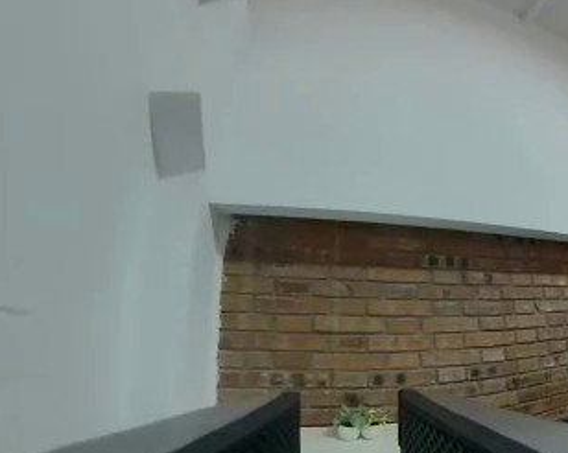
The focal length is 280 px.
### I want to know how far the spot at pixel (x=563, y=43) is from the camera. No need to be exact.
about 51 in

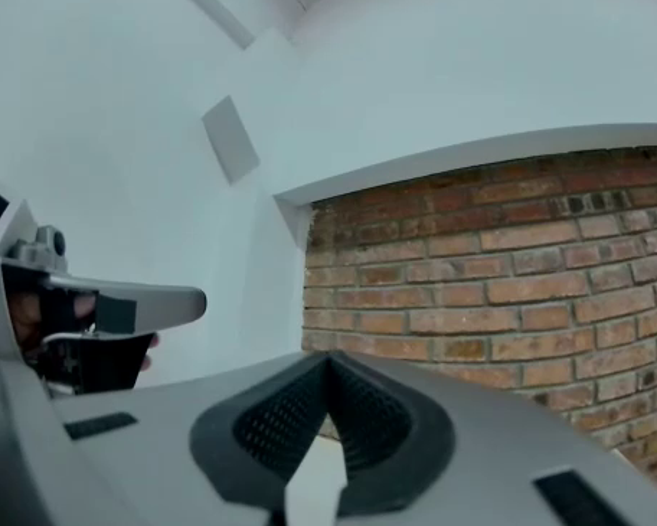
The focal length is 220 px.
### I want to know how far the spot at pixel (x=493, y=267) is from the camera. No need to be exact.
about 16 in

